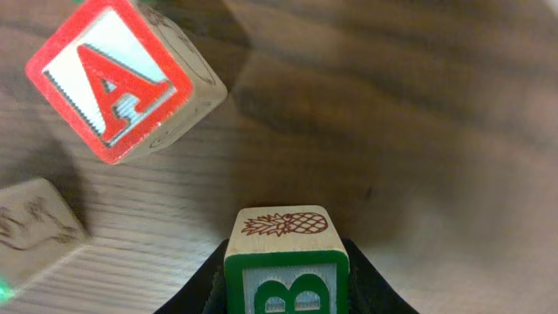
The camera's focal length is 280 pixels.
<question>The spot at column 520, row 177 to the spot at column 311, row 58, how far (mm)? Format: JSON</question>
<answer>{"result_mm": 77}</answer>
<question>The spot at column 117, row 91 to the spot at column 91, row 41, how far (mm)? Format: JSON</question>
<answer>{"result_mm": 12}</answer>
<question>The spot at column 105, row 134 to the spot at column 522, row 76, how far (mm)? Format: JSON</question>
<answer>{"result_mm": 116}</answer>
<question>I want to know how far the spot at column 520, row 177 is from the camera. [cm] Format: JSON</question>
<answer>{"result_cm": 9.0}</answer>
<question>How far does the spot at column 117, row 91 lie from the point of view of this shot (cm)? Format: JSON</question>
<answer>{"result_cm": 6.2}</answer>
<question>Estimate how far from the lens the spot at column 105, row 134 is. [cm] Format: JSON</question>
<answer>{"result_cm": 6.5}</answer>
